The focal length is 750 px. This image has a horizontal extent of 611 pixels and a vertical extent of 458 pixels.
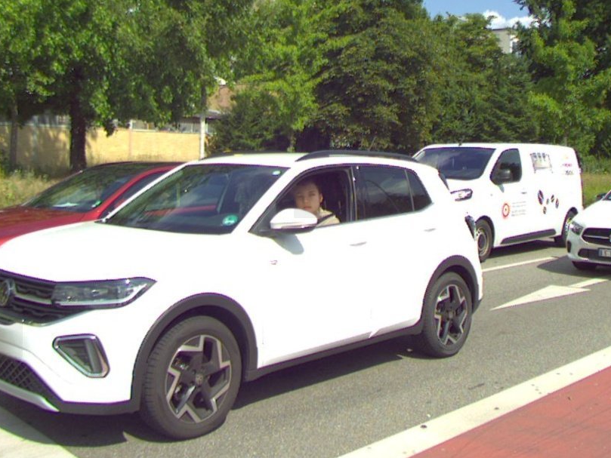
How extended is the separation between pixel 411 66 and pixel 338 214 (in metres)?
29.3

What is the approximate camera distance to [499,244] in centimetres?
1228

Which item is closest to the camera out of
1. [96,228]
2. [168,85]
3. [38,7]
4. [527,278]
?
[96,228]

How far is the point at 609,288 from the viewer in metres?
9.29

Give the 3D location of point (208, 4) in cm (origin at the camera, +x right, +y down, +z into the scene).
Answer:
(-149, -330, 1117)

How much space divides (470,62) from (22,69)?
32113 millimetres

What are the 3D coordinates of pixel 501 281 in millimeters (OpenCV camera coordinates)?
(2443, 625, 9679)

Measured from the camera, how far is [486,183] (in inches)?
466

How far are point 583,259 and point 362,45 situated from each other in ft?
75.7

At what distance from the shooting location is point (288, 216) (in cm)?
558

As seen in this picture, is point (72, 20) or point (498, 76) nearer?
point (72, 20)

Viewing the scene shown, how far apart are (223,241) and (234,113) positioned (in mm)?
35717

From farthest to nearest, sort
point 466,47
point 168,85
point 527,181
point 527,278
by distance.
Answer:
point 466,47 → point 168,85 → point 527,181 → point 527,278

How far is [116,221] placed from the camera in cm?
481

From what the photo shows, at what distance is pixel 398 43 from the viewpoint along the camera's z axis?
107 ft

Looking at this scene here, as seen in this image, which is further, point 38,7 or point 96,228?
point 38,7

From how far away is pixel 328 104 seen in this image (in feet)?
109

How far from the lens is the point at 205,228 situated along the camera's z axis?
4.48 metres

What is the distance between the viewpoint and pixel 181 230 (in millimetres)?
4426

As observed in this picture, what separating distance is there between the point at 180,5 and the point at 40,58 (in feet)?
22.2

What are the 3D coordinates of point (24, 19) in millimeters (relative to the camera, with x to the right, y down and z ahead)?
(-5998, -4296, 15370)

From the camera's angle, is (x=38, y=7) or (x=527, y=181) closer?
(x=527, y=181)

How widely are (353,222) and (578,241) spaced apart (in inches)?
255
